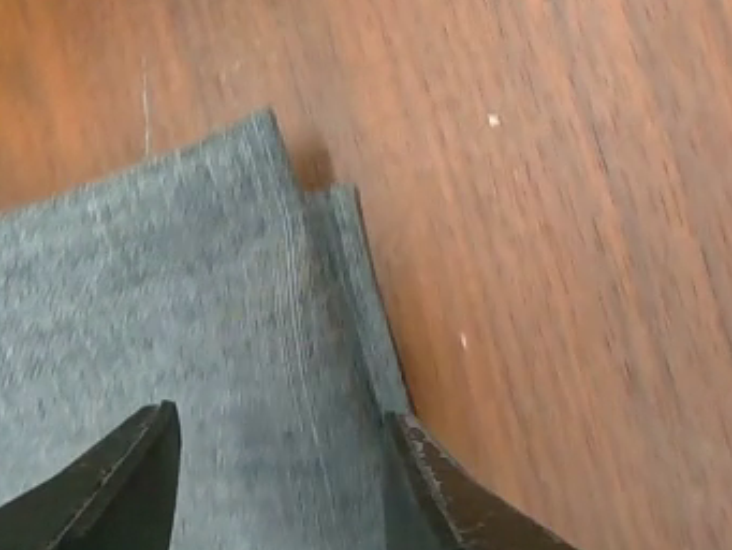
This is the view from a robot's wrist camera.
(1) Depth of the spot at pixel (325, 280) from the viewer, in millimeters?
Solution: The camera sees the spot at pixel (325, 280) at a depth of 183 mm.
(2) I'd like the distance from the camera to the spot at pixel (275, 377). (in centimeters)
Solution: The camera is separated from the spot at pixel (275, 377) by 18.1 cm.
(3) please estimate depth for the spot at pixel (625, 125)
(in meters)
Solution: Relative to the camera, the spot at pixel (625, 125) sits at a depth of 0.183 m.
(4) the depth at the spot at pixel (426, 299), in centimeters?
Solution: The depth of the spot at pixel (426, 299) is 18.9 cm.
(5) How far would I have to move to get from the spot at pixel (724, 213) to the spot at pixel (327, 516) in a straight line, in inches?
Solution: Going straight from the spot at pixel (724, 213) to the spot at pixel (327, 516) covers 4.2 in.
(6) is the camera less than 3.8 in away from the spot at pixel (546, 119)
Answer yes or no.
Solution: No
